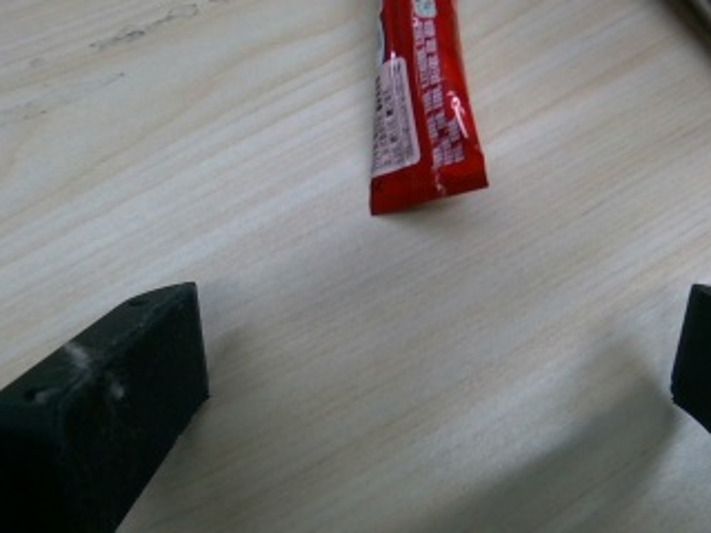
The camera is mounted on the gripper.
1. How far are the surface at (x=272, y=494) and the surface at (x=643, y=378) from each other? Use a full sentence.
The vector from the surface at (x=272, y=494) to the surface at (x=643, y=378) has a length of 7.7cm.
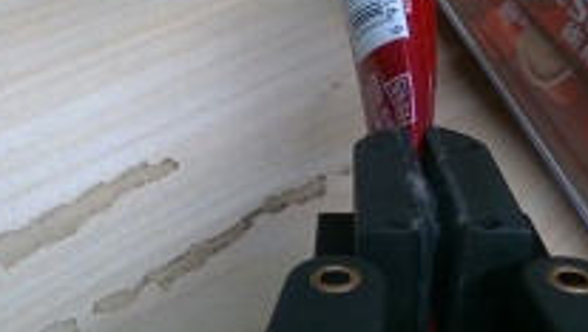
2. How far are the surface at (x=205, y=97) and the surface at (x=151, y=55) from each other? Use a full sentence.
The vector from the surface at (x=205, y=97) to the surface at (x=151, y=55) has a length of 2.0cm.
